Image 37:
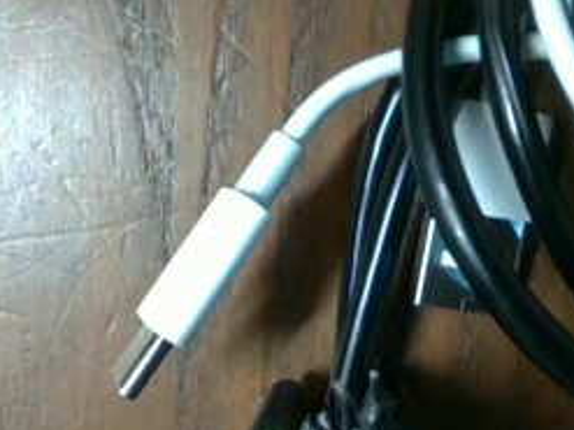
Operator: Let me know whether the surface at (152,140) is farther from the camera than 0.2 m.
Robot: no
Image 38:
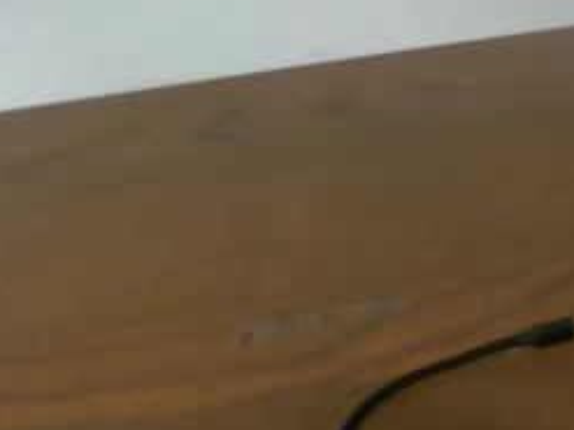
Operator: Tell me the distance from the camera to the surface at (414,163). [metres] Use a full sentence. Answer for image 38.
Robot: Along the camera's viewing axis, the surface at (414,163) is 0.475 m out.
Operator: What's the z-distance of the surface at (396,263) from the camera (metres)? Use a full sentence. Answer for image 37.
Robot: In camera coordinates, the surface at (396,263) has a depth of 0.093 m.
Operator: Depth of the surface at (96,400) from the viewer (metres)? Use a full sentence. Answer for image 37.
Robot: The range from the camera to the surface at (96,400) is 0.103 m.
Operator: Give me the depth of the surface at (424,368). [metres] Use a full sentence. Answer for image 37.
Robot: Measured from the camera, the surface at (424,368) is 0.098 m away.
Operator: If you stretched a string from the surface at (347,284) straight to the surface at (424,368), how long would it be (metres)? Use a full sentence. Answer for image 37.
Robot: Between the surface at (347,284) and the surface at (424,368), the distance is 0.016 m.
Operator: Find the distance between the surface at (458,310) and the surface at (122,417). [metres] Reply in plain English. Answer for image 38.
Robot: Straight-line distance, the surface at (458,310) to the surface at (122,417): 0.161 m.
